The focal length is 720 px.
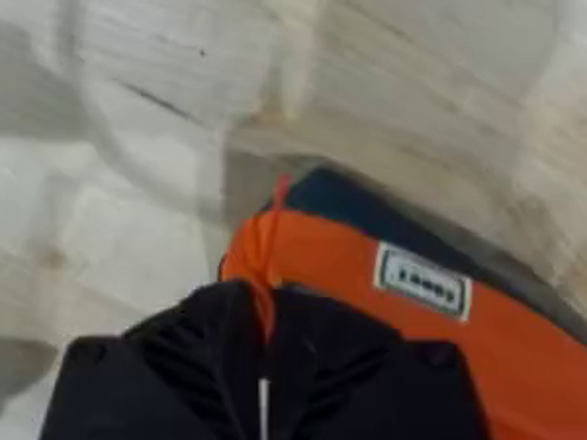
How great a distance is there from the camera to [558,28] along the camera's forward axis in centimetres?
26.2

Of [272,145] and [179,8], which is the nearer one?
[179,8]

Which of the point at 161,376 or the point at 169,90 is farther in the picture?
the point at 169,90

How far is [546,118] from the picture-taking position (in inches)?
10.87

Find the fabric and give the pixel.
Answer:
(447, 325)

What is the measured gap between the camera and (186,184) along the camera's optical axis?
0.943 ft

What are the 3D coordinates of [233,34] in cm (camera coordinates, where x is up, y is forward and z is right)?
(6.8, 26.3, -2.2)

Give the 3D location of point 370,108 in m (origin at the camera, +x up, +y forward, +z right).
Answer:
(0.042, 0.274, 0.029)

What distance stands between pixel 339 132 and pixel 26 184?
12.8 centimetres

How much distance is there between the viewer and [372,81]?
0.886 ft

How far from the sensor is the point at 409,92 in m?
0.272

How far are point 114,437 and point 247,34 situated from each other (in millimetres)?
166

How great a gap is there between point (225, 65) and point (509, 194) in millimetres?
122

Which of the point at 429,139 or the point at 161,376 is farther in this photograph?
the point at 429,139

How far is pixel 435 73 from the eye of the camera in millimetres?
269

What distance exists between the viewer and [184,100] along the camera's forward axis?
10.76 inches

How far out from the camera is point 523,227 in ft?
0.968

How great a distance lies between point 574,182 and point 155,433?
0.682 ft
